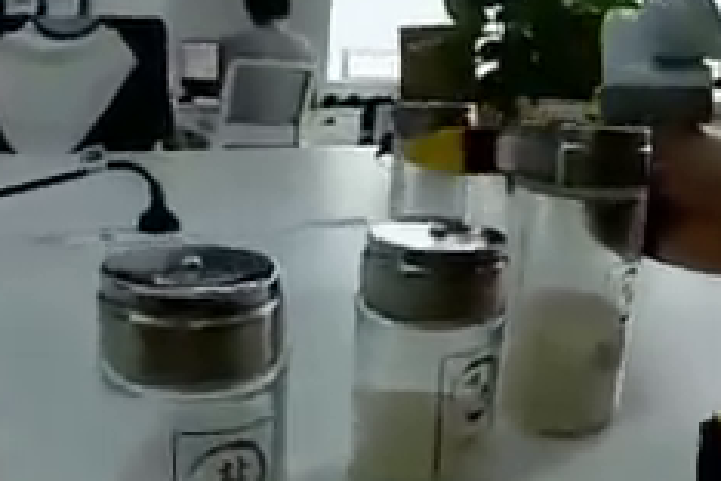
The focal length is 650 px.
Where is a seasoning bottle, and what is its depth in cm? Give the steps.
Location: (435, 275)
Edges: (355, 361), (496, 372)
Apparent size = √((496 − 355)² + (372 − 361)²) = 141 px
Physical size ≈ 4.2 cm
Distance from the camera = focal length × physical size ÷ apparent size = 650 × 4.2 ÷ 141 = 19.4 cm
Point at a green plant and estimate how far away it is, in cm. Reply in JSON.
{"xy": [525, 29], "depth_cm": 97.3}
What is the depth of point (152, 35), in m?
1.20
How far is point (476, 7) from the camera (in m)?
1.03
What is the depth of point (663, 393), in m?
0.27
